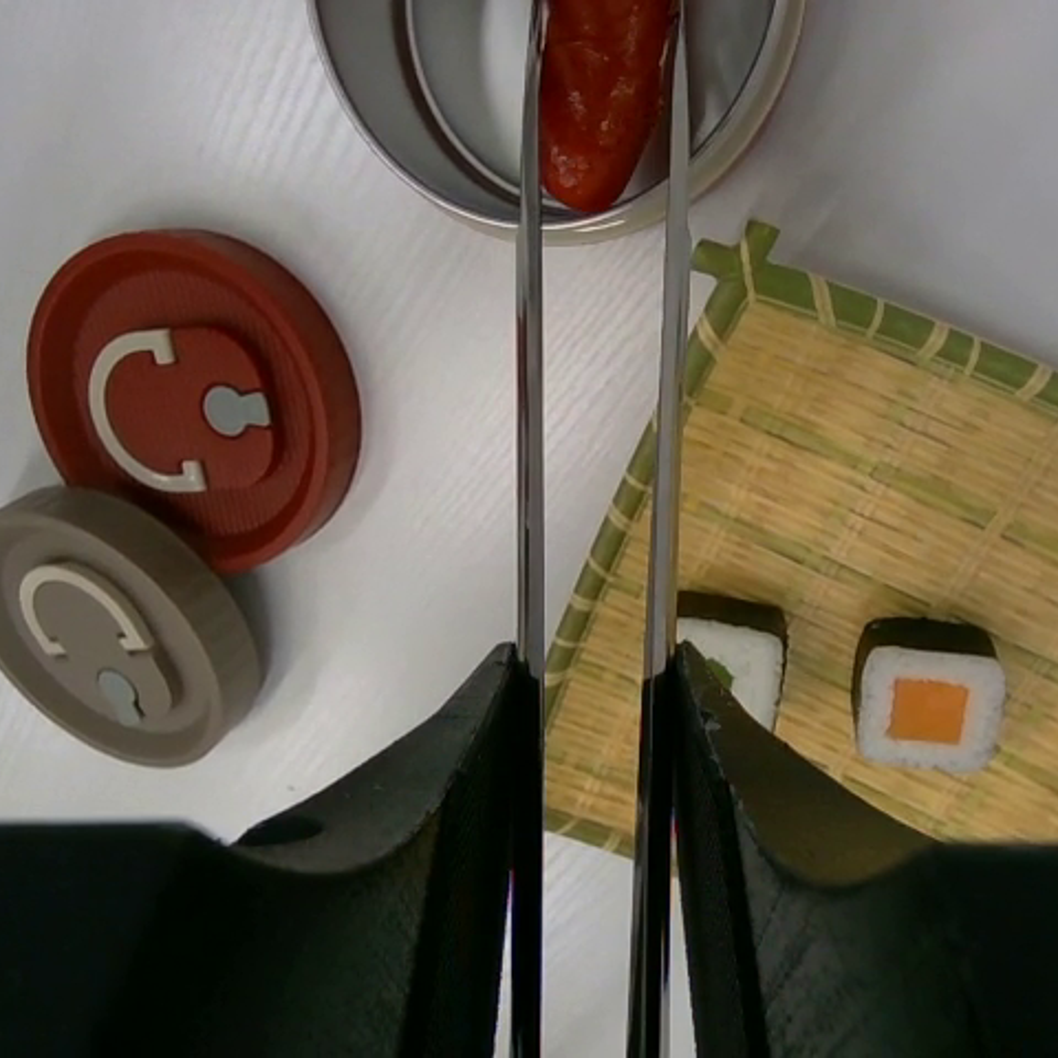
**Question:** Does the red lid seen at (192,391) stretch wider than 6 cm?
**Answer:** Yes

**Question:** At what distance from the camera does the sausage appear (cm)? A rough figure will do.
**Answer:** 20 cm from the camera.

